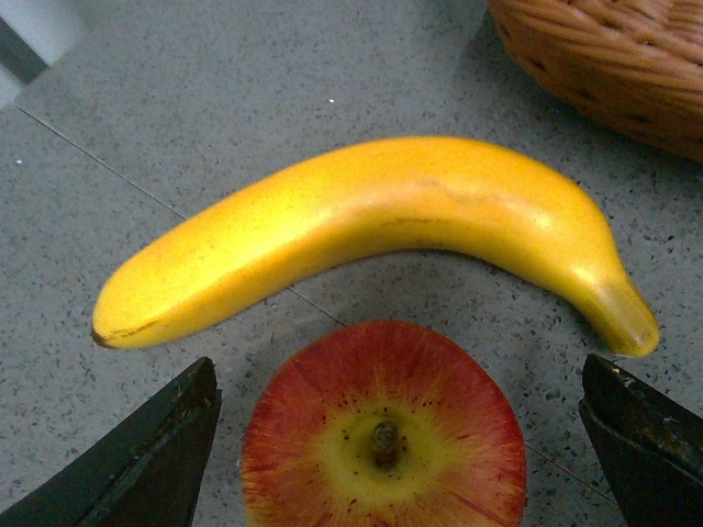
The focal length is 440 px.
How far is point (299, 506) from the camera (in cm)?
8.9
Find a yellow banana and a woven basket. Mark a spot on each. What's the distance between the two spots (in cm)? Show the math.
Yellow banana: pixel (475, 198), depth ≈ 14.1 cm
Woven basket: pixel (623, 59), depth ≈ 13.4 cm
Difference across the image ≈ 6.1 cm
Depth difference = 14.1 - 13.4 = 0.7 cm
Distance = √(difference across the image² + depth difference²) = √(6.1² + 0.7²) = 6.1 cm
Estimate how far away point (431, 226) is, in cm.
14.7
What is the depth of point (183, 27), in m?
0.28
